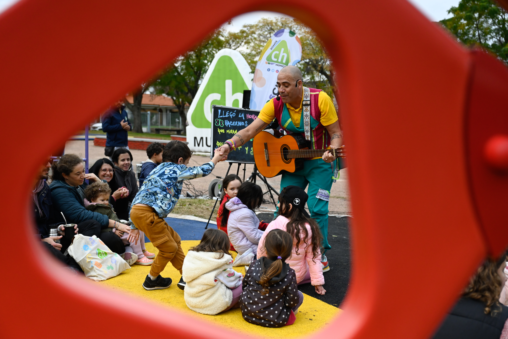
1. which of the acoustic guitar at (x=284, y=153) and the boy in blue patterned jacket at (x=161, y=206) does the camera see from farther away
the acoustic guitar
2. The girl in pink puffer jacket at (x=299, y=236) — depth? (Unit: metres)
around 3.859 m
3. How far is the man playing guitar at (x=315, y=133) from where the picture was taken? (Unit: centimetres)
around 427.0 cm
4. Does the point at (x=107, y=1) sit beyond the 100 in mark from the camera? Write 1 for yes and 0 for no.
0
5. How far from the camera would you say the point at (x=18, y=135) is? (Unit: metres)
around 1.683 m
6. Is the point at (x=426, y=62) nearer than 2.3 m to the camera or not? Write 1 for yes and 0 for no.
1
